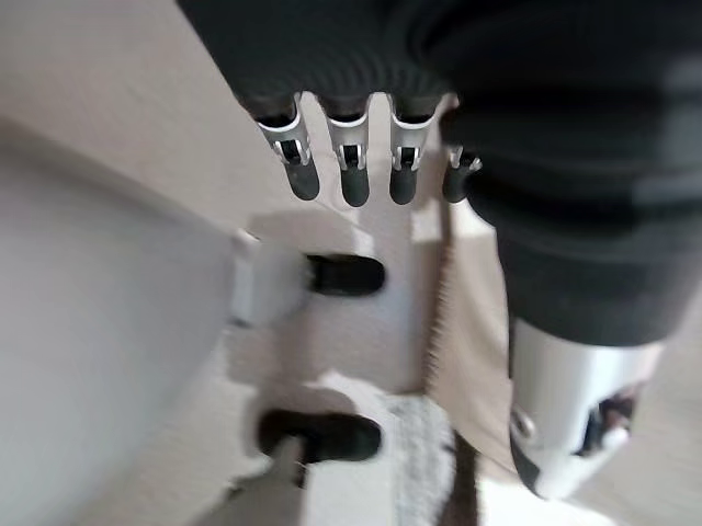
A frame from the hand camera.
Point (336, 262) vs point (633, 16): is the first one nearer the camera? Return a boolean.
False
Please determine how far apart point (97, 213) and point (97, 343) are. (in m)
Roughly 0.045m in a straight line.
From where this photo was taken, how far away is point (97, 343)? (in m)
Its depth is about 0.117m.
